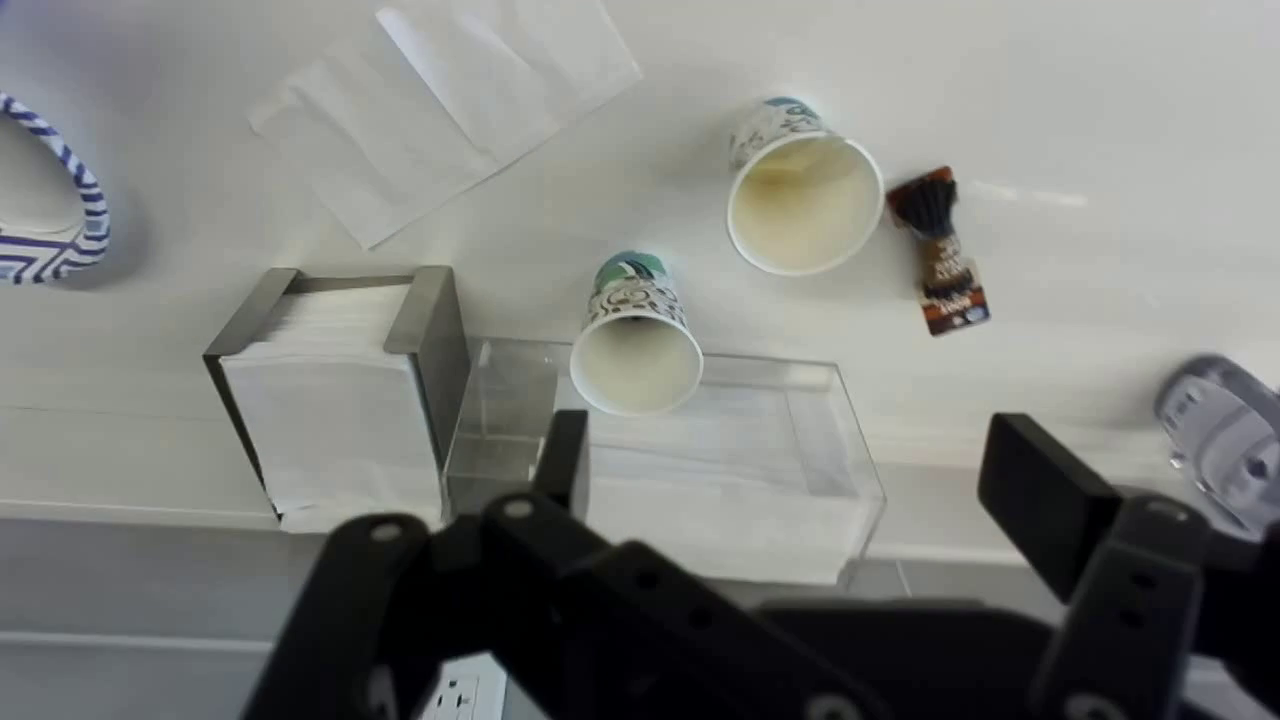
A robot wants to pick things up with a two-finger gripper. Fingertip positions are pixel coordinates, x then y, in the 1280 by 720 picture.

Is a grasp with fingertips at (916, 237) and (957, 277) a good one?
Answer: No

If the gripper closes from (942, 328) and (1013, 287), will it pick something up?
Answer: No

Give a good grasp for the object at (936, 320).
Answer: [[902, 271], [972, 243]]

